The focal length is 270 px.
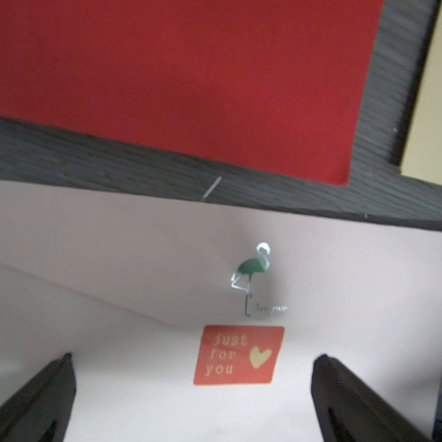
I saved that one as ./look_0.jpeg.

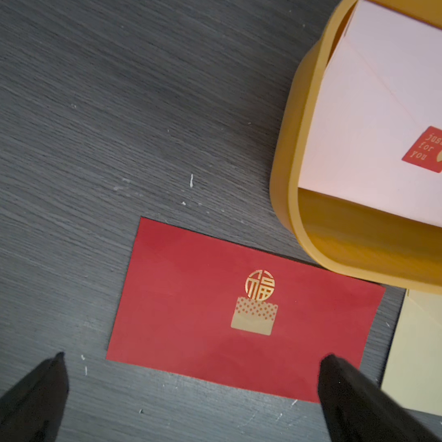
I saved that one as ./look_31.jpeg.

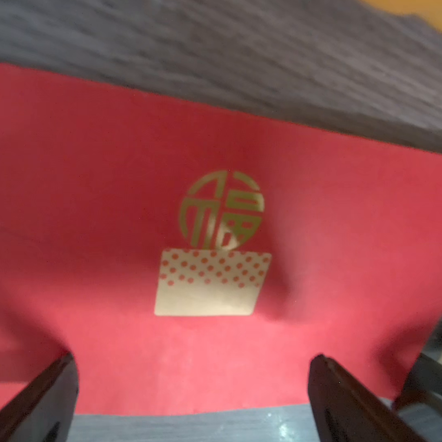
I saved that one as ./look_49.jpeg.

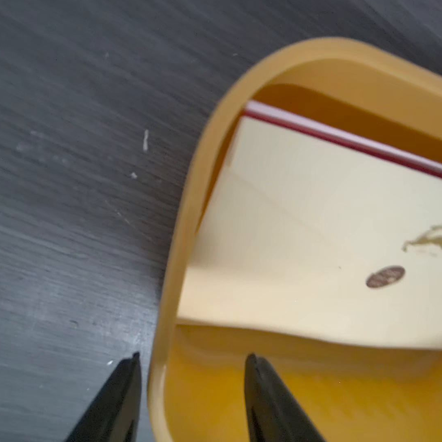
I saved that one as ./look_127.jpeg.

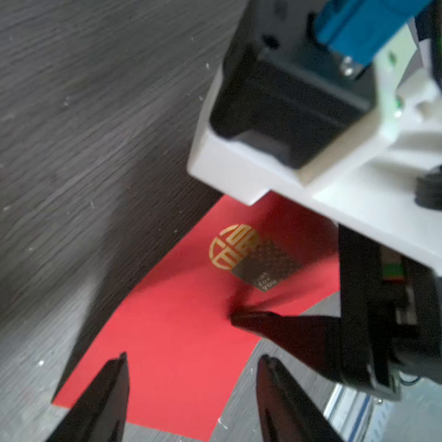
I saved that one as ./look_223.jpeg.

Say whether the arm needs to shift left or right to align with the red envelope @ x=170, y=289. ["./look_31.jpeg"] Left, that's it.
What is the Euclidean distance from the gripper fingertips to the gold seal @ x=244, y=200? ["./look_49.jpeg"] 6.1 cm from the fingertips.
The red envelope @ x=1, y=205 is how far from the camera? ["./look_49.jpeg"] 6.6 cm, roughly.
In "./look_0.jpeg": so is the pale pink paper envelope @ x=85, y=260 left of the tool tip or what Yes.
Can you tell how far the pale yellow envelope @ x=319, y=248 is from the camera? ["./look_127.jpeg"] It's about 13.1 cm away.
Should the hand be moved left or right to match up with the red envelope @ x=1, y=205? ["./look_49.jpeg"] Pretty sure it's left.
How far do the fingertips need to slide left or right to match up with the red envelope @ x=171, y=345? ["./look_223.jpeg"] About 0.9 cm left.
